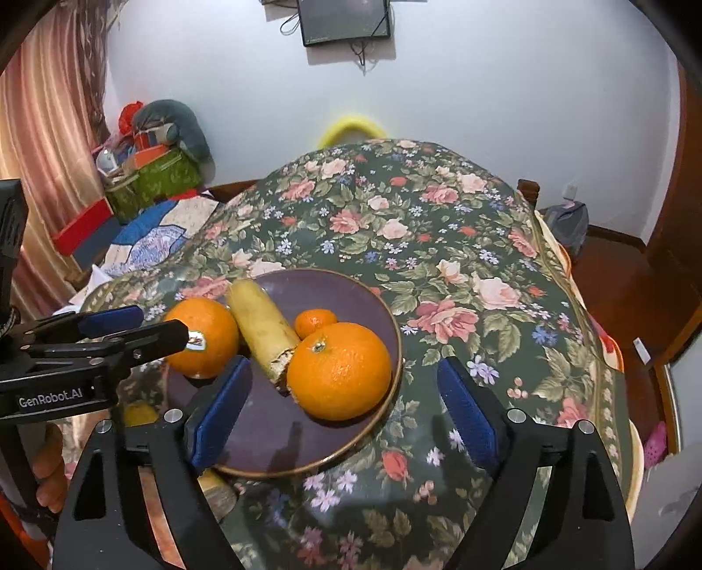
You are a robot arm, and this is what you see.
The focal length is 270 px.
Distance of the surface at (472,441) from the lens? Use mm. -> about 72 mm
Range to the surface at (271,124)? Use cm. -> about 121.5 cm
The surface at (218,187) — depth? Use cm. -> about 87.9 cm
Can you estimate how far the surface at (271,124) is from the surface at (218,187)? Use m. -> about 0.610 m
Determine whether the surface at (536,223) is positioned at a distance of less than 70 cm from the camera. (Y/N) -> Y
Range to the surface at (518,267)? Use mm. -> about 274 mm
